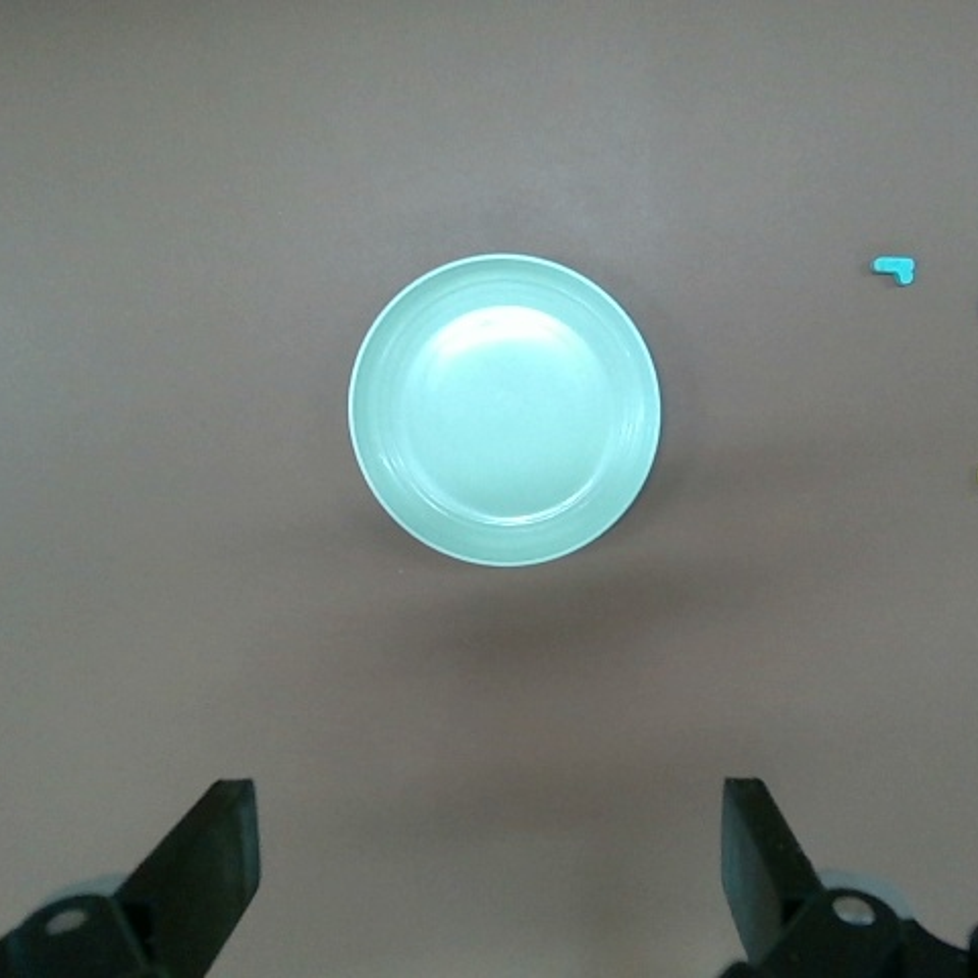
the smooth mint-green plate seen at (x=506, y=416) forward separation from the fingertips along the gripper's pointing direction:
36.3 cm
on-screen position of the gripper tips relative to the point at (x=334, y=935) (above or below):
Above
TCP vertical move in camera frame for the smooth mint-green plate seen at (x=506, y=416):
Up
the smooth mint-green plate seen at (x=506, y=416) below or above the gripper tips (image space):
Above
